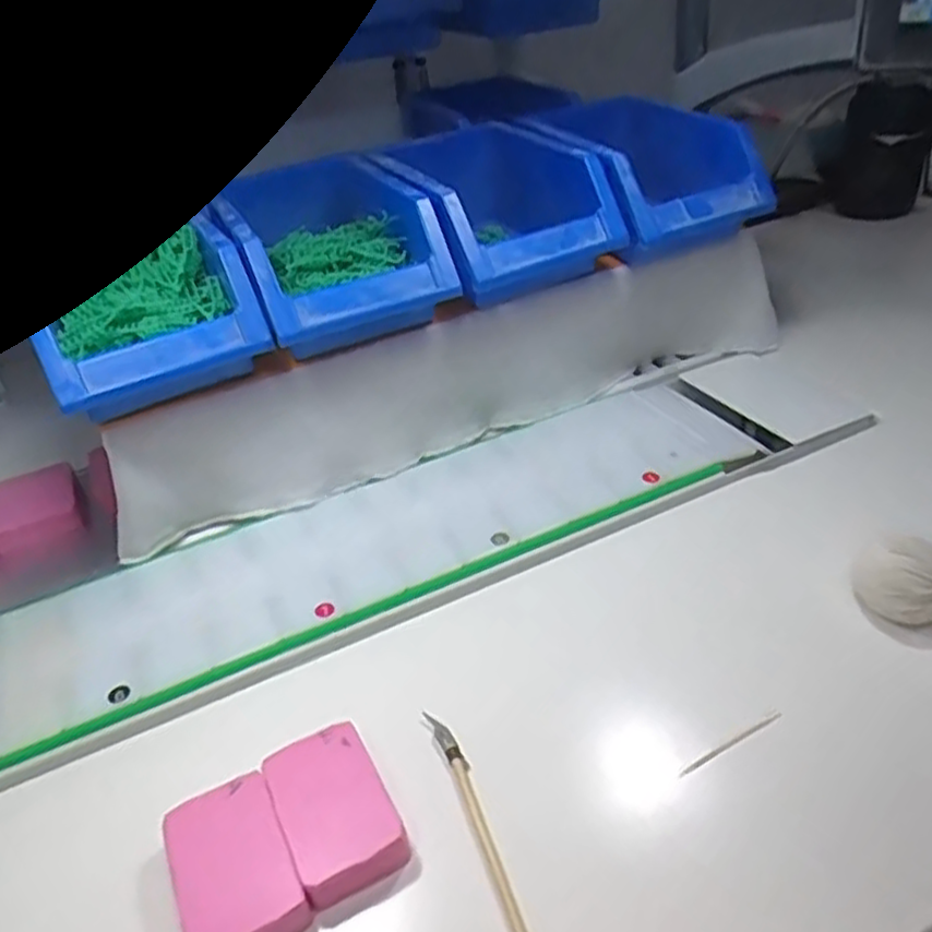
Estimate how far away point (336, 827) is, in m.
0.339
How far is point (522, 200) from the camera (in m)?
0.560
